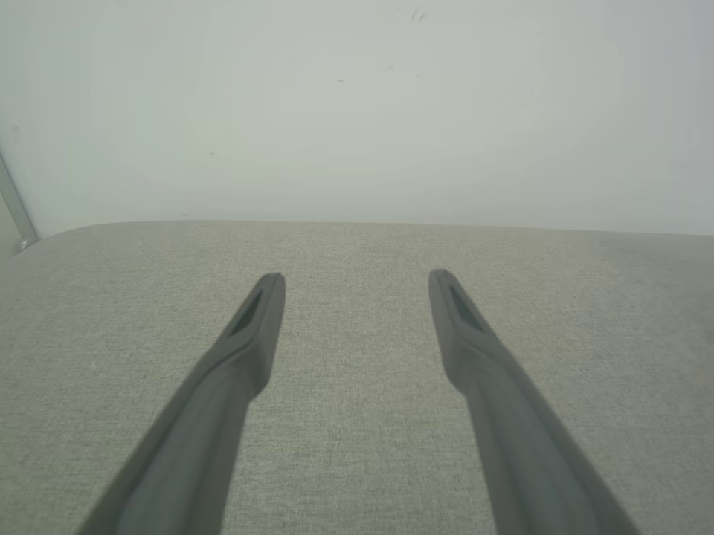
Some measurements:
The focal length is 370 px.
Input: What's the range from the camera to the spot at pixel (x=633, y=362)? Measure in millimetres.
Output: 273mm
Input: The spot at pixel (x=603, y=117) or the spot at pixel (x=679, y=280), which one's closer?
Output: The spot at pixel (x=679, y=280)
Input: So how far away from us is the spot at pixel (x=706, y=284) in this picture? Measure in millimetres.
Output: 373mm
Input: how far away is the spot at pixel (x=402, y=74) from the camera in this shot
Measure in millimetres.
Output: 543mm
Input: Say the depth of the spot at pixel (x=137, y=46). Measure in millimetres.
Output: 520mm
